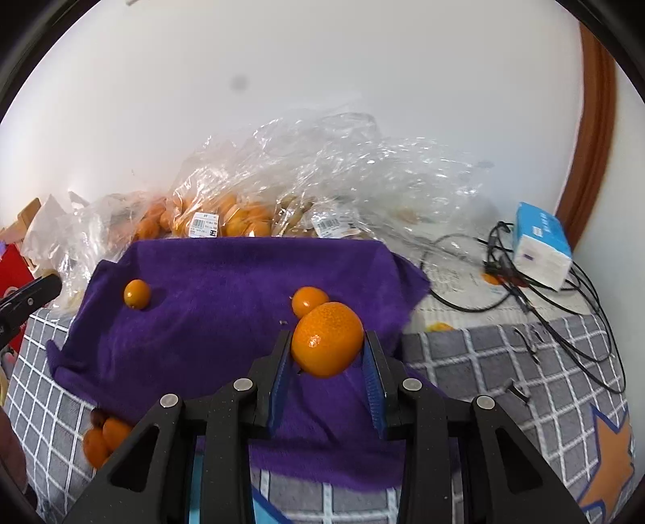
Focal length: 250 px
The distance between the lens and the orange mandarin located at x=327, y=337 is 10.0cm.
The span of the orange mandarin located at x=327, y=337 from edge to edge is 3.4cm.
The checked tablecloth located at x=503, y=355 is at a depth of 17.5cm.
